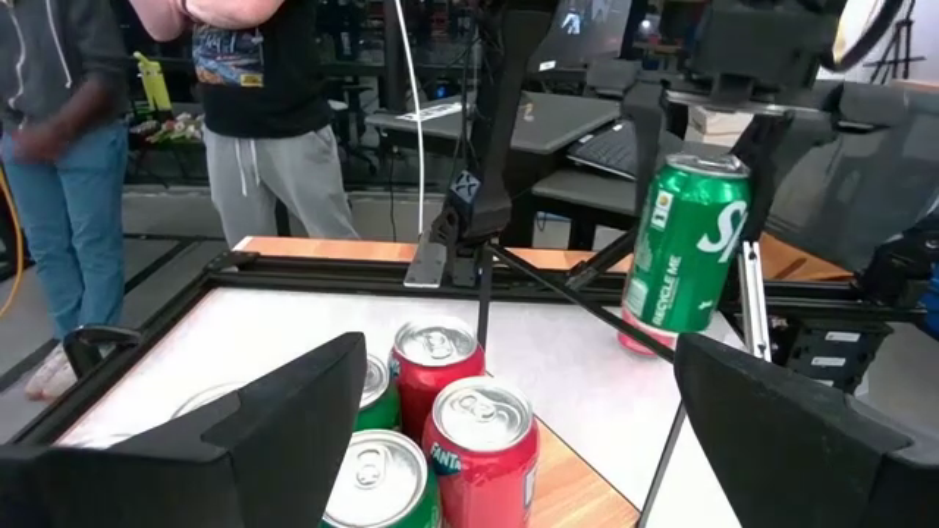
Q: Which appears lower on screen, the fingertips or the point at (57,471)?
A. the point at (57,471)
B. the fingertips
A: A
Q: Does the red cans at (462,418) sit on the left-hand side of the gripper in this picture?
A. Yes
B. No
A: A
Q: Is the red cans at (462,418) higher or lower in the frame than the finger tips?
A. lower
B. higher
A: A
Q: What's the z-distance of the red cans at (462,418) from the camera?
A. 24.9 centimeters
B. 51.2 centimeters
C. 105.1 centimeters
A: A
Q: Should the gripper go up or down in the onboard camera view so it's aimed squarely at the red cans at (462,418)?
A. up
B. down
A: B
